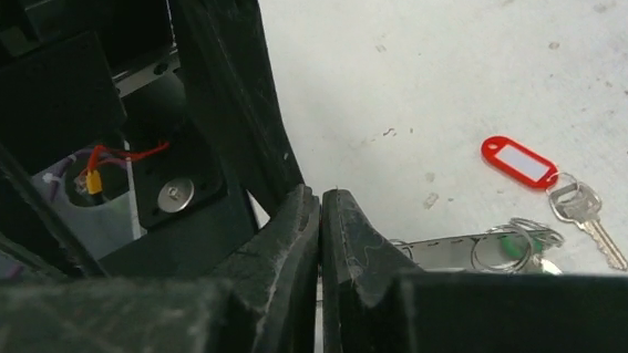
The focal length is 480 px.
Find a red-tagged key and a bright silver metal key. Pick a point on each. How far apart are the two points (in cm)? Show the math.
Red-tagged key: pixel (521, 163), depth ≈ 29.2 cm
Bright silver metal key: pixel (573, 200), depth ≈ 27.1 cm
Offset in the image plane ≈ 3.0 cm
Depth offset = 29.2 − 27.1 = 2.1 cm
Straight-line distance = √(offset in the image plane² + depth offset²) = √(3.0² + 2.1²) = 3.7 cm
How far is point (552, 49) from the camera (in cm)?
33.5
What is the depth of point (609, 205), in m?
0.264
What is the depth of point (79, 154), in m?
0.429
